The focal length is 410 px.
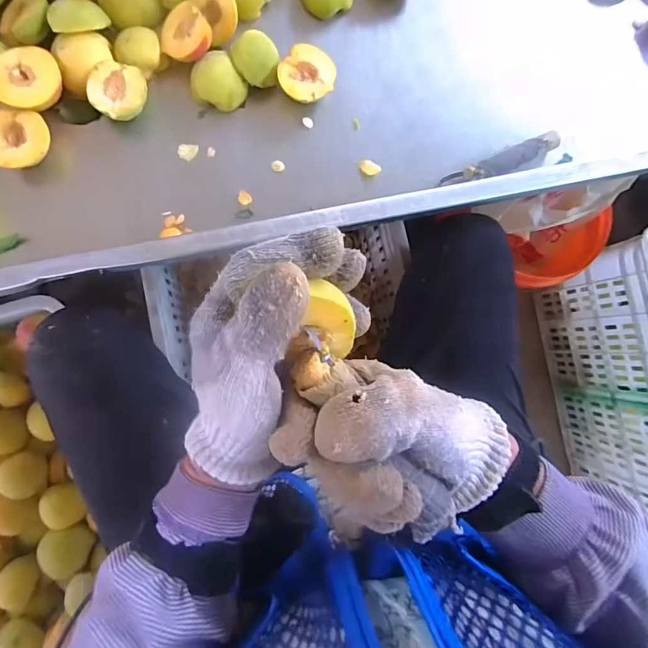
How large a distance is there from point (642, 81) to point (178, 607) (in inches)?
27.00

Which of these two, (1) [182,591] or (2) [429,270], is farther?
(2) [429,270]

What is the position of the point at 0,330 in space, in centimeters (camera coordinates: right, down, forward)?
(-43.7, 0.9, 52.5)

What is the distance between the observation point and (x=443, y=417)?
0.701 feet

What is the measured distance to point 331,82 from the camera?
430 mm

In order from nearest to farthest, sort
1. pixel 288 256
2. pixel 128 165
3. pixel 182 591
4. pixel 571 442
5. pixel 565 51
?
1. pixel 288 256
2. pixel 182 591
3. pixel 128 165
4. pixel 565 51
5. pixel 571 442

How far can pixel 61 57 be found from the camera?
15.30 inches

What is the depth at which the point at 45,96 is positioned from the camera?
1.272ft

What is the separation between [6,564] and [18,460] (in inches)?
5.25

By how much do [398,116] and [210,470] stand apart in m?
0.431

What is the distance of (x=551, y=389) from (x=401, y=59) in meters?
0.714

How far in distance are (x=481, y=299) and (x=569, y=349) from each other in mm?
506

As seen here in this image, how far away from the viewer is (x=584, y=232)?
724 millimetres

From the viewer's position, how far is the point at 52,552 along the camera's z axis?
545 millimetres

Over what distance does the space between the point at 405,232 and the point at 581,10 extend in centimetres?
32.0

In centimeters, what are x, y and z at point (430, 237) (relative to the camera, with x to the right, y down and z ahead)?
(11.0, -9.2, 43.7)

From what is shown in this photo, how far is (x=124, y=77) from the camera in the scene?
1.314 feet

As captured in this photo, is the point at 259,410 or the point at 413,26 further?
the point at 413,26

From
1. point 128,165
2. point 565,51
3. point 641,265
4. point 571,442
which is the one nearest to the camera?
point 128,165

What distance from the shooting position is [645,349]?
0.659 m

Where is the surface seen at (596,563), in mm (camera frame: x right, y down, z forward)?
(153, 135, 252)

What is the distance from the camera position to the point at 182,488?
23.3 centimetres
